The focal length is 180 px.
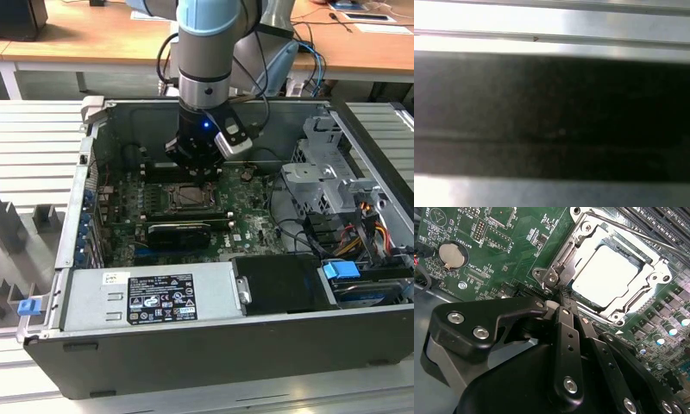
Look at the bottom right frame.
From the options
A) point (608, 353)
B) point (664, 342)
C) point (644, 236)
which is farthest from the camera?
point (664, 342)

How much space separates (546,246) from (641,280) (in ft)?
0.270

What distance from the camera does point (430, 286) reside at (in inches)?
5.64

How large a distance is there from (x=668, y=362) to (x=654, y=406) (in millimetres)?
155

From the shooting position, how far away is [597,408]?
6.7cm

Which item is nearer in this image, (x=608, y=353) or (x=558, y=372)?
(x=558, y=372)

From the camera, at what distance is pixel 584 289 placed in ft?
0.484

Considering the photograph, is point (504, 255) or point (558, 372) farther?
point (504, 255)

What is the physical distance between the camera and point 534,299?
11.3 cm

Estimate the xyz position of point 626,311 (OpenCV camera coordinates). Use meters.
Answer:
(0.068, 0.001, 0.161)

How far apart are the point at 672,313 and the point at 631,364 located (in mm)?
102

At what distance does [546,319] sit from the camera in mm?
111

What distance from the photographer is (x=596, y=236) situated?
126mm

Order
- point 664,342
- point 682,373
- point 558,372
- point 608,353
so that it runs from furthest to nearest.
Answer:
1. point 682,373
2. point 664,342
3. point 608,353
4. point 558,372

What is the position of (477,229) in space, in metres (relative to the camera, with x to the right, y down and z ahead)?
(-0.057, -0.062, 0.133)

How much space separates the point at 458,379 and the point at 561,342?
0.045m

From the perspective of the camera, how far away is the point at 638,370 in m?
0.093

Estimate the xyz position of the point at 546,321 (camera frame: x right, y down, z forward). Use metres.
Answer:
(-0.004, 0.007, 0.110)

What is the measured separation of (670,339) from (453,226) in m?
0.226

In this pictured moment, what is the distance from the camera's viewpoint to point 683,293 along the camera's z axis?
14.9cm

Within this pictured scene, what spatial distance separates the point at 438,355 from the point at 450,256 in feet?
0.327

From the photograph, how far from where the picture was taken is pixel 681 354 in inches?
7.60

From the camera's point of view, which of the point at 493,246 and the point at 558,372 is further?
the point at 493,246
